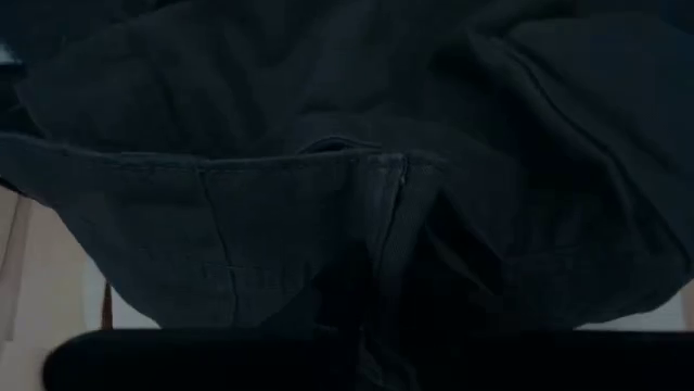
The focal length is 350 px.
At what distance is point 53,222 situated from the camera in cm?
21.9

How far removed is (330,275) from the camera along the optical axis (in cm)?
8.0

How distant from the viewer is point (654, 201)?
0.383 feet

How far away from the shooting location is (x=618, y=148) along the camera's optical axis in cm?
12.3

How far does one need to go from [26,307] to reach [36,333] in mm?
18

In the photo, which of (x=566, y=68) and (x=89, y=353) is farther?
(x=566, y=68)

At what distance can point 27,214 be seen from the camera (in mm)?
219

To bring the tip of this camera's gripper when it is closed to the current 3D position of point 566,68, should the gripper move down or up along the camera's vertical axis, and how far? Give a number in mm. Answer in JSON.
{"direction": "up", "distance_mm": 69}

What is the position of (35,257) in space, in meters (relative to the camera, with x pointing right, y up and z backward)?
(-0.200, -0.037, -0.220)

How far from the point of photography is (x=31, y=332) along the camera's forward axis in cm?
22.2

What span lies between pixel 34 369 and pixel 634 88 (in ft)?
1.162

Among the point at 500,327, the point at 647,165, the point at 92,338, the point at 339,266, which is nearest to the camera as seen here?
the point at 92,338

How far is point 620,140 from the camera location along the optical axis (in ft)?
0.406

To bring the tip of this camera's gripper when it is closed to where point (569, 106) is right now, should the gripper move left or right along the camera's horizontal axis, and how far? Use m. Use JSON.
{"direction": "right", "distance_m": 0.073}

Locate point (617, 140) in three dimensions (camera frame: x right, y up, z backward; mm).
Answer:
(96, 21, -124)

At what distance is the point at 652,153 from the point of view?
12.1 cm

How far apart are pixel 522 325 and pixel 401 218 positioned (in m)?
0.047

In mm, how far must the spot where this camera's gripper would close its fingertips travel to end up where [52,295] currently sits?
232

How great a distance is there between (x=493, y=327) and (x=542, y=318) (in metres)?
0.084

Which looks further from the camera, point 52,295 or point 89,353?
point 52,295

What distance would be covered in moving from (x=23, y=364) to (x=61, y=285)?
0.189ft

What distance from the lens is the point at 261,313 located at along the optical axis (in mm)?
154

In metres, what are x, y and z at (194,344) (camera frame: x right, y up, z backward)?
(-0.016, -0.015, -0.035)

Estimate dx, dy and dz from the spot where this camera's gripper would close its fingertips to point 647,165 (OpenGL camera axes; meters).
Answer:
(0.093, 0.031, -0.010)

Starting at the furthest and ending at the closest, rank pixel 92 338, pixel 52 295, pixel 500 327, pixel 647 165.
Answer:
pixel 52 295, pixel 647 165, pixel 500 327, pixel 92 338

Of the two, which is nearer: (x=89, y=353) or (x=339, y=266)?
(x=89, y=353)

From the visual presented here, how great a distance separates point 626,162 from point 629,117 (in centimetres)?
1.7
